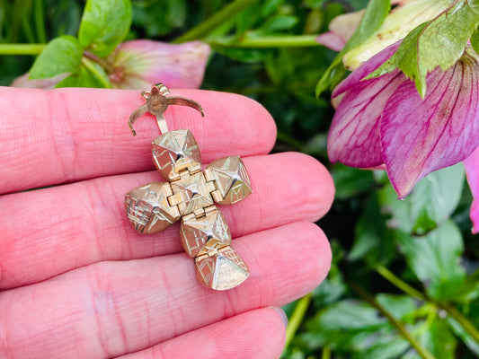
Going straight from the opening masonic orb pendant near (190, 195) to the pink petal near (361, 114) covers 5.1cm.
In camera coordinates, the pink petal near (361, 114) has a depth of 17.7cm.
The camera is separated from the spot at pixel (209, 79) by 27.0cm.
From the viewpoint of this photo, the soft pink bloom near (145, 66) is 21.3cm away.
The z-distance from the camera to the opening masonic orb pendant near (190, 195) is 19.8cm.
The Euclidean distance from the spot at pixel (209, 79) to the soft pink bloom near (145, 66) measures 6.0cm.
